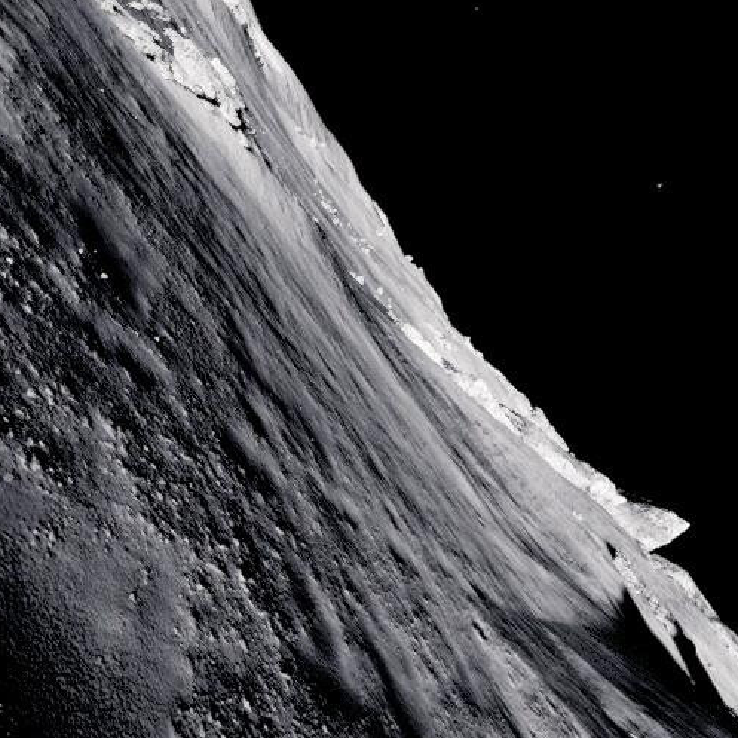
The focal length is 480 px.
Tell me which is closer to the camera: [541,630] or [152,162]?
[152,162]

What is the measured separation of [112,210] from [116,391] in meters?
2.98

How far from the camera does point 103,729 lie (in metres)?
2.25

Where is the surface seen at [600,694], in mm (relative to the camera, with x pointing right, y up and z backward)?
(6142, -8545, -12721)

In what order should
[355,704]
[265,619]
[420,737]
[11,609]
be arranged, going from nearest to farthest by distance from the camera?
1. [11,609]
2. [265,619]
3. [355,704]
4. [420,737]

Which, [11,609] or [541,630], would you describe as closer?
[11,609]

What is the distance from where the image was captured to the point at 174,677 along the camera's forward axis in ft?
9.02

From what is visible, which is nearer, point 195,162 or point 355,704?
point 355,704

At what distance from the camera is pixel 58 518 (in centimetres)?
264

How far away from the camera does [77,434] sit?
10.2 feet

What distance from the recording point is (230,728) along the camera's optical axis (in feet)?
9.57

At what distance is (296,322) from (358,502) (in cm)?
520

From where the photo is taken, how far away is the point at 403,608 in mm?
6936

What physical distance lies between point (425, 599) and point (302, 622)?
13.9ft

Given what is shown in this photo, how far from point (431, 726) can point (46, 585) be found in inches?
194

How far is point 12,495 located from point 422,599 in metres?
6.72

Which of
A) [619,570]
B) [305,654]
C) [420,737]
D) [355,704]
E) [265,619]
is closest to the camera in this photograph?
[265,619]

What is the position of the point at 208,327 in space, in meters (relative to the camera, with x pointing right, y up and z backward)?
(-2.10, 0.56, -6.33)

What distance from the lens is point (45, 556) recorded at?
245cm

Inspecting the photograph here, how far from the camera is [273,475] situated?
5.55m

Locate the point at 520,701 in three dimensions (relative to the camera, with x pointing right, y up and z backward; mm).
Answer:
(2753, -5973, -8760)

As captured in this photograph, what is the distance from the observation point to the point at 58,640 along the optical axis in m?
2.28

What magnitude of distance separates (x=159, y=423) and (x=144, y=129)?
867 cm
